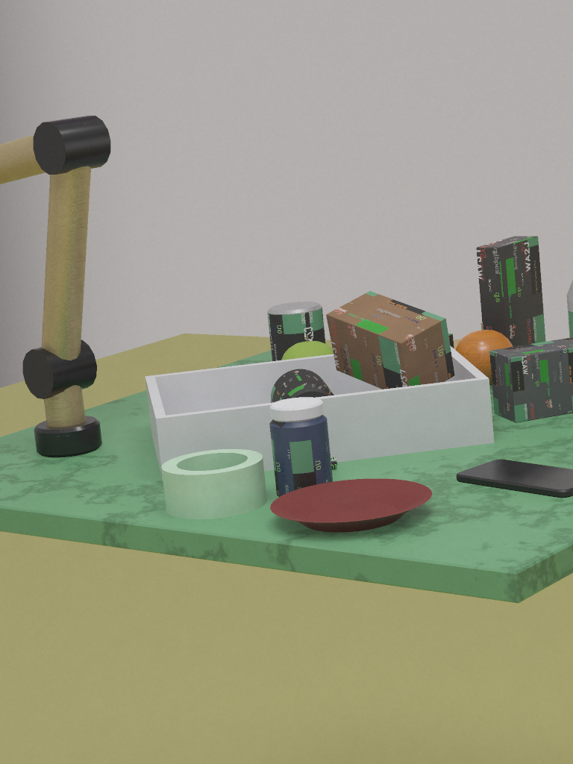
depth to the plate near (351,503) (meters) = 2.05
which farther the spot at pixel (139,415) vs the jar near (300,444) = spot at pixel (139,415)
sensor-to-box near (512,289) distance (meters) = 2.62
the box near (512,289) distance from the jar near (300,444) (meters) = 0.64
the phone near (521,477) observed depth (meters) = 2.07
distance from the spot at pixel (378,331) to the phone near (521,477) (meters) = 0.30
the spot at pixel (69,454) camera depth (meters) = 2.41
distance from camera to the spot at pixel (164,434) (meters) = 2.22
